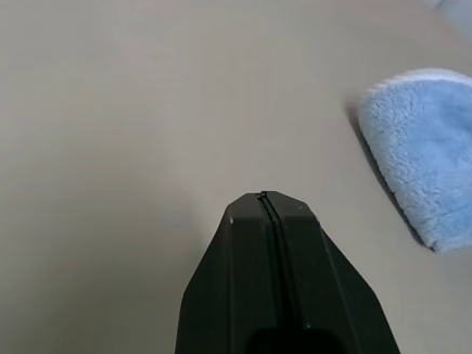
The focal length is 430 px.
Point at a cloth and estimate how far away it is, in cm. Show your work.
Pixel: (431, 123)
Endpoints: (460, 74), (460, 247)
Size in pixels = 247 - 74 = 173 px
Real size ≈ 10.6 cm
Distance = focal length * real size / size in pixels = 430 * 10.6 / 173 = 26.3 cm
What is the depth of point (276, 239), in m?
0.073
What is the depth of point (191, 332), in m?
0.060
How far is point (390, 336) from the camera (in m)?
0.061
